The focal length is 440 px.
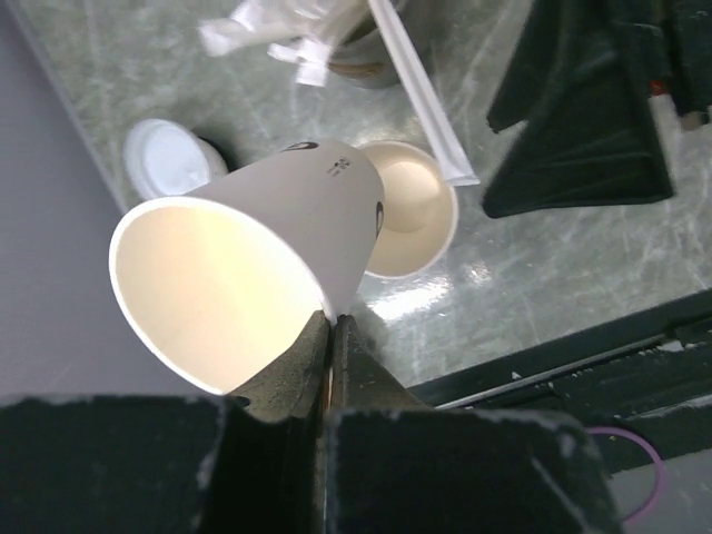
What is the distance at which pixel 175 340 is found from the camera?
0.172 meters

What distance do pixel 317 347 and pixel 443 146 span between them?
128mm

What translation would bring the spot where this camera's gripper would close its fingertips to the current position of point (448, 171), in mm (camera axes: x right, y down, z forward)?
(47, -61, 41)

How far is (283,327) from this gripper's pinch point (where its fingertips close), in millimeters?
47

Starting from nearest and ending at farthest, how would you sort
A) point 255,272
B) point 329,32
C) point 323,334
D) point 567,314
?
point 323,334 → point 255,272 → point 329,32 → point 567,314

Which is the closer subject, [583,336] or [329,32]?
[329,32]

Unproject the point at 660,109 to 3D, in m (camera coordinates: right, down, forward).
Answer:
(0.262, -0.137, 0.369)

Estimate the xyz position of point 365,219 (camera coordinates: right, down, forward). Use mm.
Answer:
(4, -20, 171)

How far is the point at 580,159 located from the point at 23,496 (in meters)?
0.200

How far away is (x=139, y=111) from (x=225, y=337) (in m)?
0.391

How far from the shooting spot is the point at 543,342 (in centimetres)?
43.7

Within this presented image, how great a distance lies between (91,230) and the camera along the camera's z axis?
0.481 metres

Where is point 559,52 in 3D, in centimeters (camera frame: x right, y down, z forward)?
(7.2, -7.7, 15.2)

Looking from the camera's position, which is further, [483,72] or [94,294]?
[94,294]

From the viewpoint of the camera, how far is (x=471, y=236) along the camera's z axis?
42.8cm

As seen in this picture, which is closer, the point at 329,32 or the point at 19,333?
the point at 329,32

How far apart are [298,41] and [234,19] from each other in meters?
0.032

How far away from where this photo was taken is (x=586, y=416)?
1.452 feet

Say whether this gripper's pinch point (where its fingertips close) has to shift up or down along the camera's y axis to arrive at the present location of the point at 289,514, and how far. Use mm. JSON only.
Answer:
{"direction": "down", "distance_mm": 19}

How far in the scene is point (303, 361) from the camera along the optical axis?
0.098 metres

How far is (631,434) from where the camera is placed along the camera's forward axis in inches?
16.62

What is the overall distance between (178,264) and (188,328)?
2.7 cm

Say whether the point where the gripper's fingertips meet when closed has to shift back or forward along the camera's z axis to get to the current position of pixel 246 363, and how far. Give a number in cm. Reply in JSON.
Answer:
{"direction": "forward", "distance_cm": 3.0}

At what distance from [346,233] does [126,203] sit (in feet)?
1.435

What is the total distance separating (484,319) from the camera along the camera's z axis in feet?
1.458

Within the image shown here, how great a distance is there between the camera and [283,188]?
14.2 centimetres

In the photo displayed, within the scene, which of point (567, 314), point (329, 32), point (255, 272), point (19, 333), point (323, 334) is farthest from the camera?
point (567, 314)
